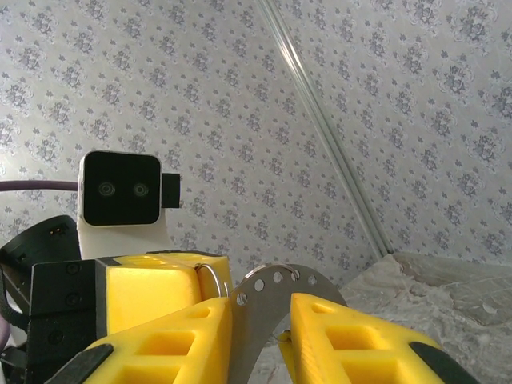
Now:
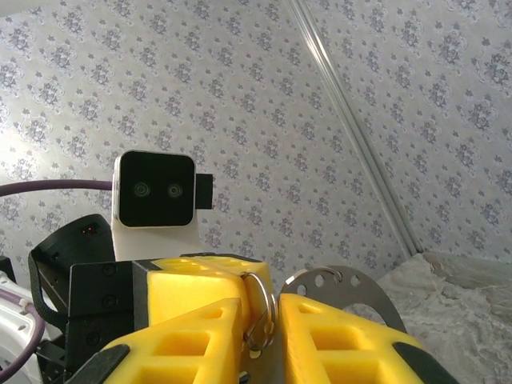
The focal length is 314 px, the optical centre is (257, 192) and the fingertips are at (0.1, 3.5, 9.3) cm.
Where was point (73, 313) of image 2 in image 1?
[34, 311]
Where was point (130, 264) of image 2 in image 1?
[93, 262]
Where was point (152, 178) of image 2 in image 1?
[117, 177]
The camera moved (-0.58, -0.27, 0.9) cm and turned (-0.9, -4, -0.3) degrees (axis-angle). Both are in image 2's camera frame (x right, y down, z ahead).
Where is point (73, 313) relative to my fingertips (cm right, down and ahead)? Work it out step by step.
In image 1: (34, 311)
Lens distortion: small
With the camera's turn undone = (34, 311) rotated by (0.9, 4, 0.3) degrees = (66, 299)
Shift in y = 299 - 313 = -14 px
Pixels from centre = 299 - 192 = 107 px
Depth = (focal length * move down - pixels from centre * move ahead) / shift = (314 * (-0.27) - 107 * 0.9) / (-14) = (-84.78 - 96.3) / (-14) = -181.08 / (-14) = 12.9 cm
Right of the camera = (x - centre x) * depth / focal length = (73 - 257) * 12.9 / 314 = -7.6 cm
Down from the camera = (y - centre y) * depth / focal length = (313 - 192) * 12.9 / 314 = 5.0 cm
From the fingertips = (right, down, depth) - fingertips = (-7.6, 5.0, 12.9) - (0.1, 3.5, 9.3) = (-7.7, 1.5, 3.6) cm
Between the fingers? no
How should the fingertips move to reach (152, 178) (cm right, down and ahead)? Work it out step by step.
In image 1: (117, 177)
Lens distortion: small
With the camera's turn undone = (117, 177) rotated by (0.9, 4, 0.3) degrees = (143, 172)
Shift in x = 143 - 152 = -9 px, too small to triangulate
Depth by eye: about 17.4 cm
Right of the camera = (x - centre x) * depth / focal length = (152 - 257) * 17.4 / 314 = -5.8 cm
Down from the camera = (y - centre y) * depth / focal length = (178 - 192) * 17.4 / 314 = -0.8 cm
From the fingertips = (right, down, depth) - fingertips = (-5.8, -0.8, 17.4) - (0.1, 3.5, 9.3) = (-5.9, -4.3, 8.1) cm
Between the fingers? no
